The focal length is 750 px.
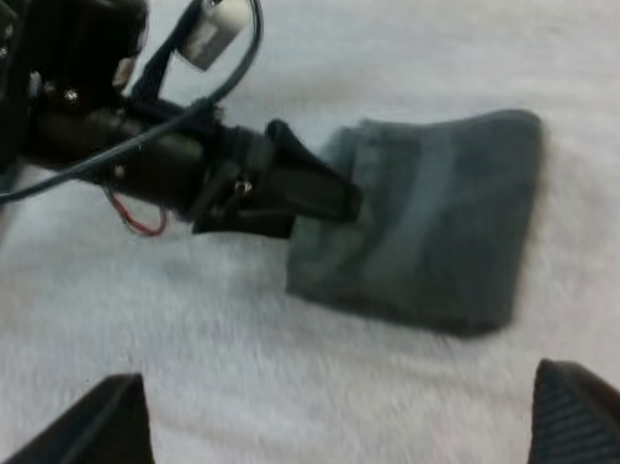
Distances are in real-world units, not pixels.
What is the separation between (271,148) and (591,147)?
20.5cm

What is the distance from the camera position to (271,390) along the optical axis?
1.573ft

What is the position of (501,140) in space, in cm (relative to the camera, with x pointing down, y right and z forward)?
(-6.0, 12.5, 49.9)

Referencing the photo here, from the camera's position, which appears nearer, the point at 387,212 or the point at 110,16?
the point at 110,16

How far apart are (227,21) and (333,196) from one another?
117 mm

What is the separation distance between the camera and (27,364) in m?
0.552

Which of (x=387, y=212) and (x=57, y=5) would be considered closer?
(x=57, y=5)

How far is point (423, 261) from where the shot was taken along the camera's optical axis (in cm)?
48.0

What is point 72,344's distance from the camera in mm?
546

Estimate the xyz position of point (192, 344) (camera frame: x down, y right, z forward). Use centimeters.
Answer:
(7.7, -8.0, 51.2)

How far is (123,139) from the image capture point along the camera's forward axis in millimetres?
401

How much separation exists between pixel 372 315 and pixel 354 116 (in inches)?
6.03

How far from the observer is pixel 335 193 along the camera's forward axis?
45.2 cm

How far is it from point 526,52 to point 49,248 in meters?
0.384

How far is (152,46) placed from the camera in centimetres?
64.1

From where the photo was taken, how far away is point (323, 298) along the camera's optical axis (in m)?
0.493

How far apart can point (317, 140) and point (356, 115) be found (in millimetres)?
34

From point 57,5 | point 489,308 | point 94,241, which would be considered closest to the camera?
point 57,5

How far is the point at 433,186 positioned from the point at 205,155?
16.4 cm

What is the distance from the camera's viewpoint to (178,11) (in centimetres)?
64.9

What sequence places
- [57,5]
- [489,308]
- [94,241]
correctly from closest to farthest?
1. [57,5]
2. [489,308]
3. [94,241]

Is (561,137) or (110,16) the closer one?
(110,16)

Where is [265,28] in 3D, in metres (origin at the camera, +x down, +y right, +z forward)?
(-0.163, -0.036, 0.608)
